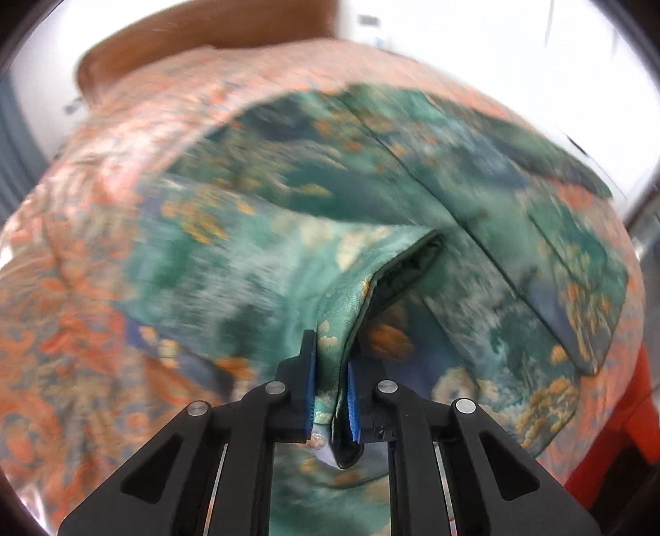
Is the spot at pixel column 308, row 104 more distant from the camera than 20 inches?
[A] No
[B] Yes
A
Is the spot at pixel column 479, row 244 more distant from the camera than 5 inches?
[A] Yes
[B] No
A
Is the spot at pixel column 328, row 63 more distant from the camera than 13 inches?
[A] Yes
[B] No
A
